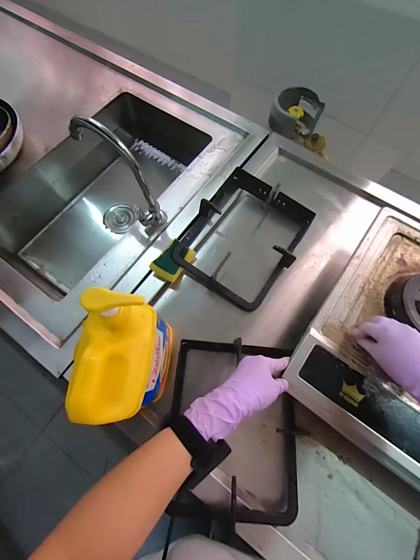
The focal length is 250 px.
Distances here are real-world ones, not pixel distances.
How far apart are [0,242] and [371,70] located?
76.93 inches

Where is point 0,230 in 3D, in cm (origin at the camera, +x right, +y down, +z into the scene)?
(-57.3, -13.5, 66.9)

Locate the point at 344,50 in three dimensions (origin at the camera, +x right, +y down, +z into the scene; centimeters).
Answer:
(74.8, -128.2, 136.8)

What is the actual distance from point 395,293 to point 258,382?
0.298 m

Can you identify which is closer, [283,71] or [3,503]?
[3,503]

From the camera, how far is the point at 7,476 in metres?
1.092

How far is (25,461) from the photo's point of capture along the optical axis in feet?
3.627

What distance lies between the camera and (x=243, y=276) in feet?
2.029

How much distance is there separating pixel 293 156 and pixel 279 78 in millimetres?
1196

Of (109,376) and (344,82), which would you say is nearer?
(109,376)

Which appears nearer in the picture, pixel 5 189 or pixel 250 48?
pixel 5 189

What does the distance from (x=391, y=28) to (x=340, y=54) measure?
0.233 metres

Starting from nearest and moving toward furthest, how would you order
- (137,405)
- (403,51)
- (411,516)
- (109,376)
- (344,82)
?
(109,376) → (137,405) → (411,516) → (403,51) → (344,82)

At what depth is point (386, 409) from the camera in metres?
0.392

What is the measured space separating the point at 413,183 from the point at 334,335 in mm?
2011

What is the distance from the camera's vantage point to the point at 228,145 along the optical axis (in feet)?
2.251

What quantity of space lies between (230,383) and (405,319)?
31.9 cm

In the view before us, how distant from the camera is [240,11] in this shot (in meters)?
1.234

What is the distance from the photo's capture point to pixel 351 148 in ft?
5.310

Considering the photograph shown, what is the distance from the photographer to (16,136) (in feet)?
2.096

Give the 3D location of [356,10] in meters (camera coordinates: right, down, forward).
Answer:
(0.743, -1.366, 1.244)

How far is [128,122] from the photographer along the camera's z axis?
0.830 meters

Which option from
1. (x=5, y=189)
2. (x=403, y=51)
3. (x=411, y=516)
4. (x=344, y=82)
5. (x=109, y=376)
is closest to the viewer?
(x=109, y=376)
